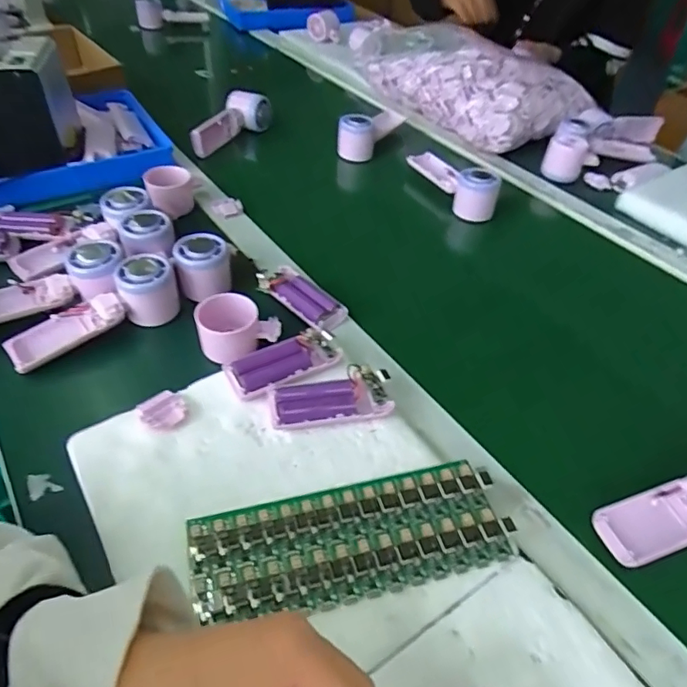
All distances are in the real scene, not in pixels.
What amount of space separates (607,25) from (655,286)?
2.898 ft

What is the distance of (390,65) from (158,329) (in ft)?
2.32

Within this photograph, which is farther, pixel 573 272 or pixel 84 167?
pixel 573 272

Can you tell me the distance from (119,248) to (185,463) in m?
0.25

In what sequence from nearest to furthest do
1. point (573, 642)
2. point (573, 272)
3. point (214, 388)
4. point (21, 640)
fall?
point (21, 640) → point (573, 642) → point (214, 388) → point (573, 272)

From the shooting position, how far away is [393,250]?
89.7 centimetres

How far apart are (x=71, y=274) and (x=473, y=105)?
25.31 inches

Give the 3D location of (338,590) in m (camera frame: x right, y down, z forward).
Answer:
(-0.003, 0.164, 0.346)

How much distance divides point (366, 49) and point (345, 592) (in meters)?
1.02

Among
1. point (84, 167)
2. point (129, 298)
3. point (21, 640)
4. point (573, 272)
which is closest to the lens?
point (21, 640)

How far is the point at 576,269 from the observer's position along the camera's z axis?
2.700 ft

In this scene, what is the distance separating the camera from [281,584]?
1.133 feet

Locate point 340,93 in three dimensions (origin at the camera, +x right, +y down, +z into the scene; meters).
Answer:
(-0.006, -0.596, 1.243)

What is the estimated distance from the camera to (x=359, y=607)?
34.6cm

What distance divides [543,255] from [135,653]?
80.7 cm

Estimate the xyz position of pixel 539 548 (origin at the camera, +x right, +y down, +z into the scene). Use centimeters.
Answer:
(14.7, 15.4, 39.1)

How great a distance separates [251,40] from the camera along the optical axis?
46.89 inches

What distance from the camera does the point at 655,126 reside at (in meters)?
0.91

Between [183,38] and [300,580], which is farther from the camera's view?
[183,38]

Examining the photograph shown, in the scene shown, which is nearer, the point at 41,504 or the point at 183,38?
the point at 41,504

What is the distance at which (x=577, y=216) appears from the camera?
73.5 centimetres

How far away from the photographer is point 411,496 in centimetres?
39.2

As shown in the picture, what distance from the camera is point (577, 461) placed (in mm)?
799
